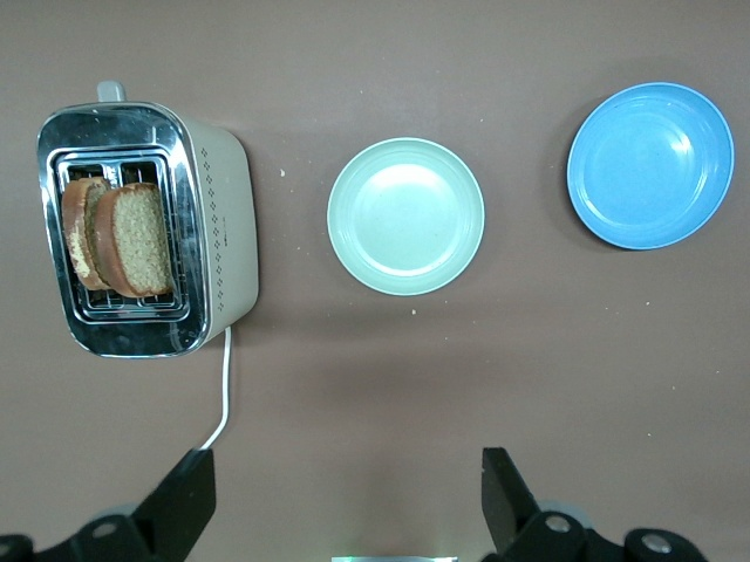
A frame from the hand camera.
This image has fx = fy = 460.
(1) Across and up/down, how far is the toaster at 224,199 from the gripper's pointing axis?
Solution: Left by 16 cm / up by 13 cm.
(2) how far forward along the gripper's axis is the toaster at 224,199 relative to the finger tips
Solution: 34 cm.
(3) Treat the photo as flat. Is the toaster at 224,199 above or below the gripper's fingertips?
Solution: Above.
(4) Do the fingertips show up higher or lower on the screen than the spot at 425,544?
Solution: Higher.
